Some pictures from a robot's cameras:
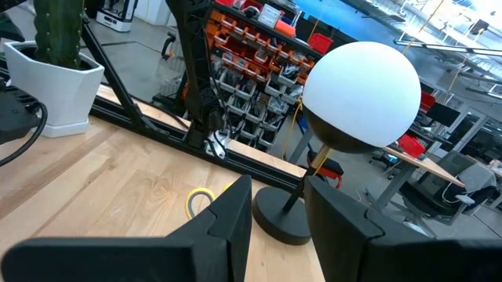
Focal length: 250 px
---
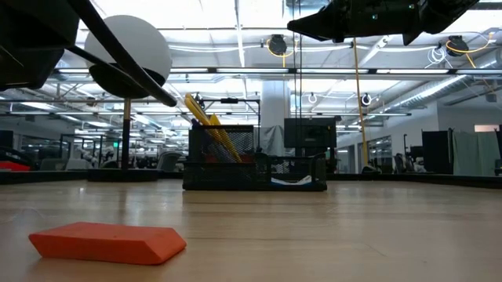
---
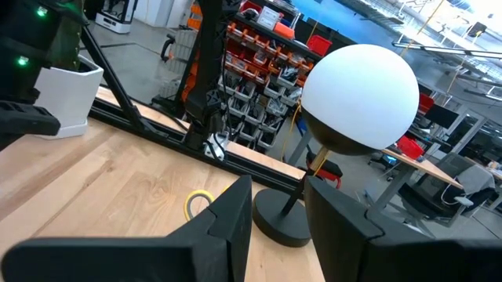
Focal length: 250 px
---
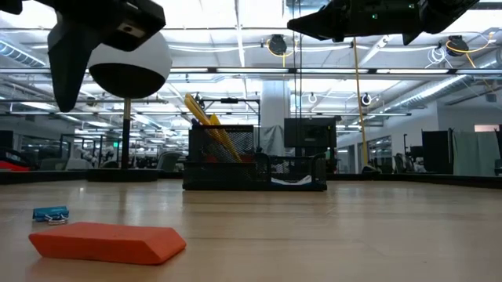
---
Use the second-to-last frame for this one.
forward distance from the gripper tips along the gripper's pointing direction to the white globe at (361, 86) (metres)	0.310
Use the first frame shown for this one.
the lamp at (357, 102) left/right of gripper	right
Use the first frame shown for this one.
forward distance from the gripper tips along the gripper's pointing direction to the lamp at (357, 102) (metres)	0.300
